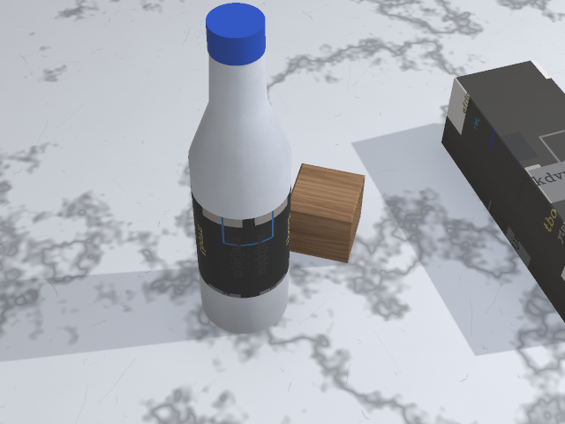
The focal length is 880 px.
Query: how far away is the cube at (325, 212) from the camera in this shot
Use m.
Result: 0.602
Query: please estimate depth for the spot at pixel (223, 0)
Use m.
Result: 0.851
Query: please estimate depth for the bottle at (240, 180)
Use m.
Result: 0.485
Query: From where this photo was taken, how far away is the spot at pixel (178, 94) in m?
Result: 0.755
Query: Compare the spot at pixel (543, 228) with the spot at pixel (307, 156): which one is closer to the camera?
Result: spot at pixel (543, 228)
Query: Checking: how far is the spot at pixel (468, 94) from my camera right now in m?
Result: 0.653
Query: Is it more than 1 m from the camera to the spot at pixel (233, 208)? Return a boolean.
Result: False
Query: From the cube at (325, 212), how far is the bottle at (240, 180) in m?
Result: 0.129
